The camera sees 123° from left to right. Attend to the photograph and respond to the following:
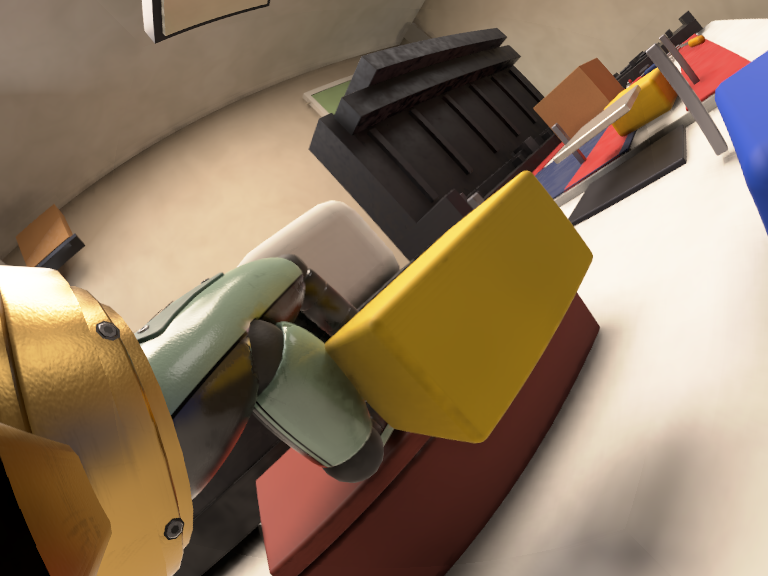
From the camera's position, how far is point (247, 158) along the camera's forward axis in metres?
2.784

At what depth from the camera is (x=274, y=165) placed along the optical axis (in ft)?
9.387

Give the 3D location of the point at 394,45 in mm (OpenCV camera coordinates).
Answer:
(139, -3216, 3972)

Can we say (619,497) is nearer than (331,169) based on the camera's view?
Yes

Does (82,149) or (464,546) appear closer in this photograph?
(464,546)

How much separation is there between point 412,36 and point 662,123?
14.895 feet

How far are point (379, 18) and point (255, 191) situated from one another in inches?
97.52

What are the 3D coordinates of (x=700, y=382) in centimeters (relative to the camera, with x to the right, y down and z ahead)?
(10.7, 3.2, 8.4)

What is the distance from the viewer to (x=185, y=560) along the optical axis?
0.197 meters

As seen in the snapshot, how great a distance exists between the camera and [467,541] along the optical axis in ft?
0.352

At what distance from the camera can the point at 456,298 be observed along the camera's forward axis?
6.1 cm

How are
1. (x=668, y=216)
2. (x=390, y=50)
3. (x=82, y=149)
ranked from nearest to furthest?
(x=668, y=216)
(x=390, y=50)
(x=82, y=149)

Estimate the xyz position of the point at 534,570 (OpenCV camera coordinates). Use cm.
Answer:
(4.6, 8.6, 7.8)

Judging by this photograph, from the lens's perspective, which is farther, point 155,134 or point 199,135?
point 199,135

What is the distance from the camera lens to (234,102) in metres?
2.885

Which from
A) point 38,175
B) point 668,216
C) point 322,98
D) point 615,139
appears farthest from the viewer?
point 322,98

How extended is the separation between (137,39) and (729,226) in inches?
106.92

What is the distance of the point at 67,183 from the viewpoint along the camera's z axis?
1.924 metres

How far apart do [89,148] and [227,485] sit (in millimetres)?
2922

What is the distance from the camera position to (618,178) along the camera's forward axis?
1.056 ft

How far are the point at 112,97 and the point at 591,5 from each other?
414.6 centimetres

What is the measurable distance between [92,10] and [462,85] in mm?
2102

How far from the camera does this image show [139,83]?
5.981ft
